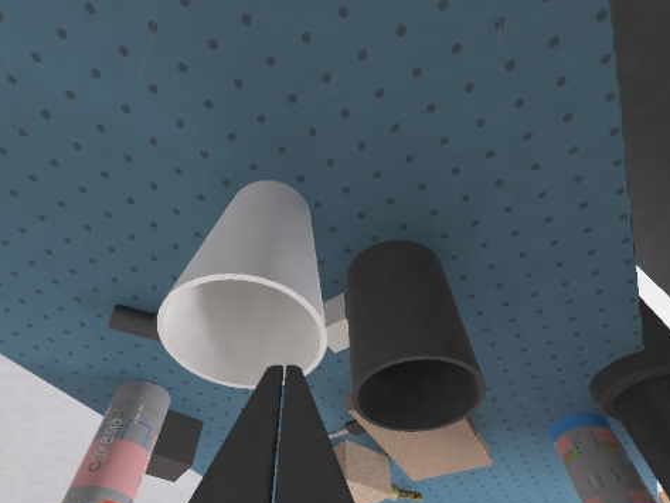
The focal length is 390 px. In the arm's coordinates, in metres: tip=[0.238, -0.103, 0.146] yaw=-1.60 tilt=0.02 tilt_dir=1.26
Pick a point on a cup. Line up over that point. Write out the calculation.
Cup: at (248, 313)
Spot straight below the gripper: (308, 148)
Error right in the picture ≈ -0.036 m
Error up in the picture ≈ -0.078 m
Picture right, in the arm's axes = (cos(yaw), sin(yaw)) = (cos(-1.60), sin(-1.60)) = (-0.029, -1.000)
Picture up, in the arm's axes = (-sin(yaw), cos(yaw)) = (1.000, -0.029)
Move = error right · picture right + error up · picture up = -0.036 · (-0.029, -1.000) + (-0.078) · (1.000, -0.029) = (-0.077, 0.038) m
Goal = tip + move = (0.238, -0.103) + (-0.077, 0.038) = (0.161, -0.065) m
Distance to move = √((-0.077)² + 0.038²) = 0.086 m
Lined up before moving (within 0.02 m)? 0.086 ≥ 0.02, so no
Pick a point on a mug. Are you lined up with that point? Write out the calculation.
Mug: at (407, 328)
Spot straight below the gripper: (308, 148)
Error right in the picture ≈ 0.056 m
Error up in the picture ≈ -0.066 m
Picture right, in the arm's axes = (cos(yaw), sin(yaw)) = (cos(-1.60), sin(-1.60)) = (-0.029, -1.000)
Picture up, in the arm's axes = (-sin(yaw), cos(yaw)) = (1.000, -0.029)
Move = error right · picture right + error up · picture up = 0.056 · (-0.029, -1.000) + (-0.066) · (1.000, -0.029) = (-0.068, -0.054) m
Goal = tip + move = (0.238, -0.103) + (-0.068, -0.054) = (0.170, -0.157) m
Distance to move = √((-0.068)² + (-0.054)²) = 0.087 m
Lined up (within 0.02 m)? 0.087 ≥ 0.02, so no
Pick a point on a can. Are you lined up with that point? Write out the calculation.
Can: at (112, 468)
Spot straight below the gripper: (308, 148)
Error right in the picture ≈ -0.161 m
Error up in the picture ≈ -0.236 m
Picture right, in the arm's axes = (cos(yaw), sin(yaw)) = (cos(-1.60), sin(-1.60)) = (-0.029, -1.000)
Picture up, in the arm's axes = (-sin(yaw), cos(yaw)) = (1.000, -0.029)
Move = error right · picture right + error up · picture up = -0.161 · (-0.029, -1.000) + (-0.236) · (1.000, -0.029) = (-0.231, 0.168) m
Goal = tip + move = (0.238, -0.103) + (-0.231, 0.168) = (0.007, 0.065) m
Distance to move = √((-0.231)² + 0.168²) = 0.286 m
Lined up (within 0.02 m)? 0.286 ≥ 0.02, so no
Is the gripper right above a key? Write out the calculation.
Key: at (349, 430)
Spot straight below the gripper: (308, 148)
Error right in the picture ≈ 0.040 m
Error up in the picture ≈ -0.318 m
Picture right, in the arm's axes = (cos(yaw), sin(yaw)) = (cos(-1.60), sin(-1.60)) = (-0.029, -1.000)
Picture up, in the arm's axes = (-sin(yaw), cos(yaw)) = (1.000, -0.029)
Move = error right · picture right + error up · picture up = 0.040 · (-0.029, -1.000) + (-0.318) · (1.000, -0.029) = (-0.319, -0.031) m
Goal = tip + move = (0.238, -0.103) + (-0.319, -0.031) = (-0.081, -0.134) m
Distance to move = √((-0.319)² + (-0.031)²) = 0.321 m
Lined up (within 0.02 m)? 0.321 ≥ 0.02, so no
